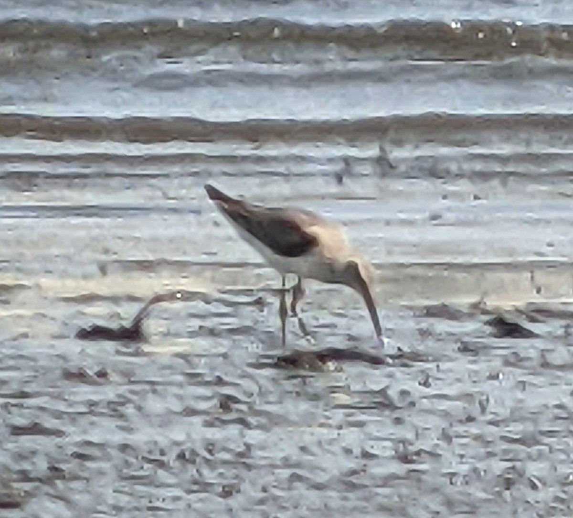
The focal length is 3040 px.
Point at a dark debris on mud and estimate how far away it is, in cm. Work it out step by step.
Pixel: (509, 328)
Endpoints: (484, 322), (538, 335)
Span in the image = sqrt((538 - 484)^2 + (335 - 322)^2) = 56 px
Physical span: about 6.5 cm
Depth = focal length * physical span / span in the image = 3040 * 6.5 / 56 = 352.9 cm
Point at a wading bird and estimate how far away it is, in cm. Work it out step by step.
Pixel: (300, 249)
Endpoints: (205, 188), (380, 327)
Span in the image = sqrt((380 - 205)^2 + (327 - 188)^2) = 223 px
Physical span: about 27.4 cm
Depth = focal length * physical span / span in the image = 3040 * 27.4 / 223 = 373.5 cm
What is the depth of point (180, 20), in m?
4.16
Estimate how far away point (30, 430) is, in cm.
335.9
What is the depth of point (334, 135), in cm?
401.0
